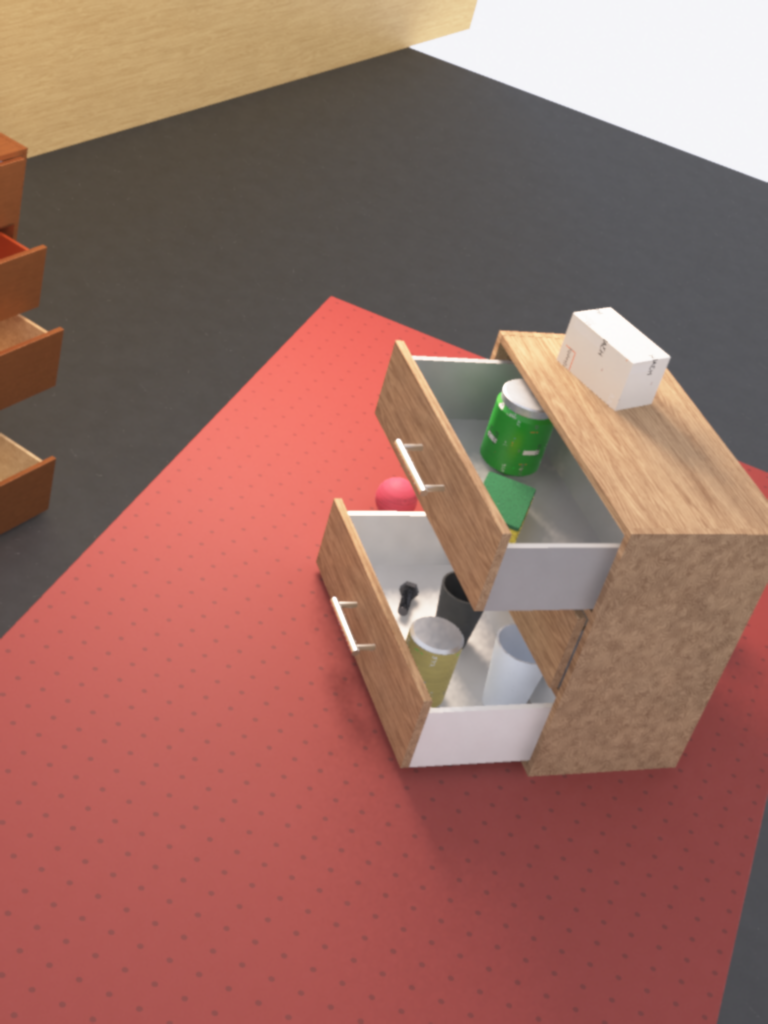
How much further from the lens than the cup located at (510, 670) is the ball located at (395, 496)? Measure in metres. Leave out the unit. Answer: 0.34
depth from camera for the bolt located at (407, 597)
Measure in metres. Leave out the unit. Answer: 2.29
What distance separates the jar located at (516, 431) from the camera? Measure in metres. Leave out the unit. Answer: 2.10
I'm checking: pixel (227, 145) further than 13 metres from the camera? Answer: No.
